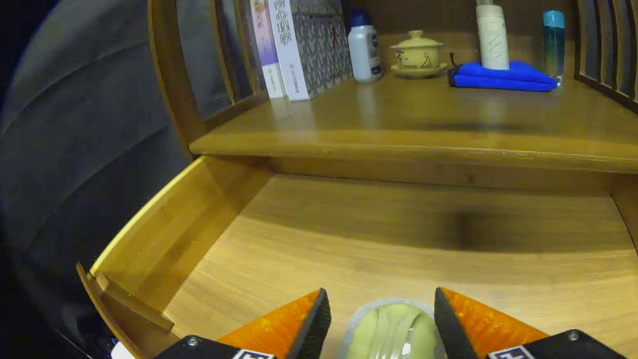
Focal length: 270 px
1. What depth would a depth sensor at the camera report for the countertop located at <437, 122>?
Its depth is about 19.6cm.
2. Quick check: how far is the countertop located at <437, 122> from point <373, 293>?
17.2cm or so.
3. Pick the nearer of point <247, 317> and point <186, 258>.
That would be point <247, 317>.
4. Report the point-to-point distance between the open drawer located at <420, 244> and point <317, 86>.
Looks like 27.2cm.
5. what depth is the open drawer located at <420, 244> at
The open drawer located at <420, 244> sits about 23.2cm away.
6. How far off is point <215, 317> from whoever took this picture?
Maybe 21.0cm.
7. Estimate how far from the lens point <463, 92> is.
Point <463, 92> sits about 25.6cm away.
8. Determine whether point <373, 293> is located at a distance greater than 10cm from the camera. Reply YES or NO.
YES
